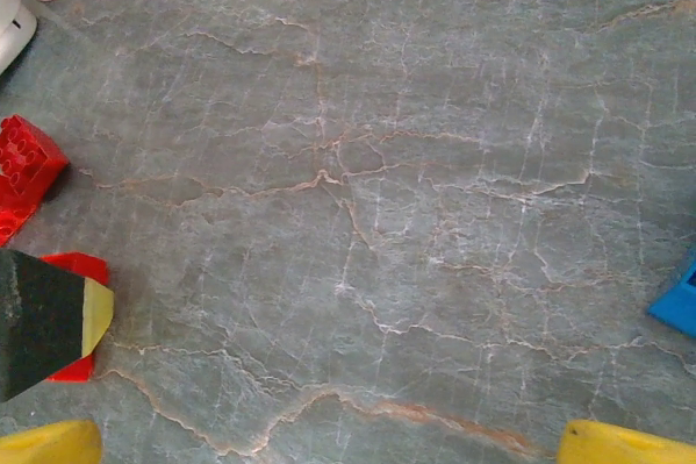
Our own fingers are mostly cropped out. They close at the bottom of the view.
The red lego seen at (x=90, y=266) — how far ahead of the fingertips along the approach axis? around 14.9 cm
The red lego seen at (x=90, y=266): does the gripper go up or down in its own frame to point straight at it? down
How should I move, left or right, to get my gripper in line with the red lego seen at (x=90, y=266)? left
